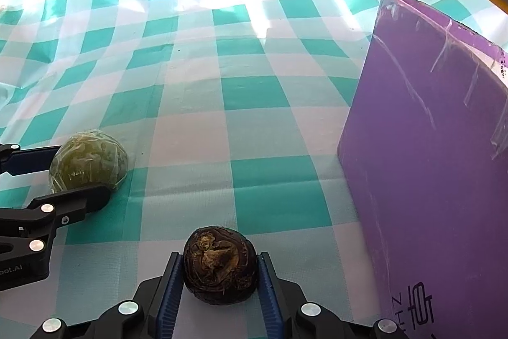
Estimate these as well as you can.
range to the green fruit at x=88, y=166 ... 5.7 in
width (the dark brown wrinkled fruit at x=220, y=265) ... 1.3 in
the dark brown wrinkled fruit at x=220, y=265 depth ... 4.2 in
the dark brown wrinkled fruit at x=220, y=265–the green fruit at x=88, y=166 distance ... 4.0 in
